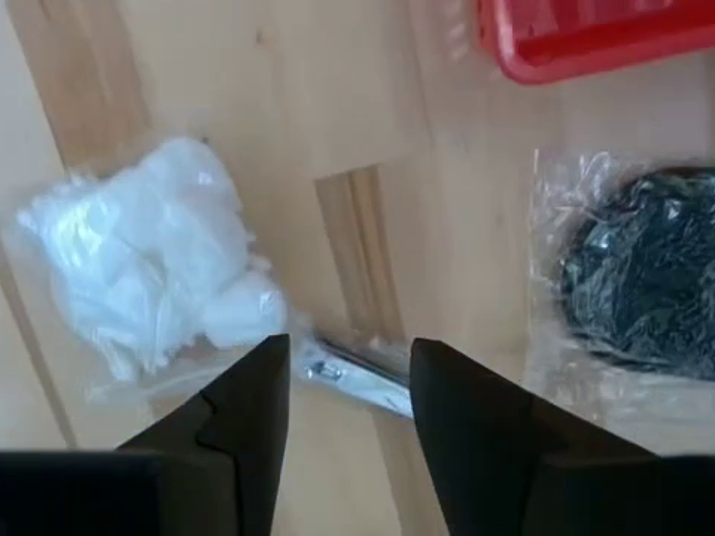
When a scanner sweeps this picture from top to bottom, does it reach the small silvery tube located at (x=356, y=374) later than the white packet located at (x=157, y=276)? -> yes
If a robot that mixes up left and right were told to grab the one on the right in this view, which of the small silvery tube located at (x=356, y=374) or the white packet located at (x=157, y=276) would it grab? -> the white packet
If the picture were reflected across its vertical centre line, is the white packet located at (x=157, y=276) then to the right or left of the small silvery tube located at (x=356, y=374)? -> right
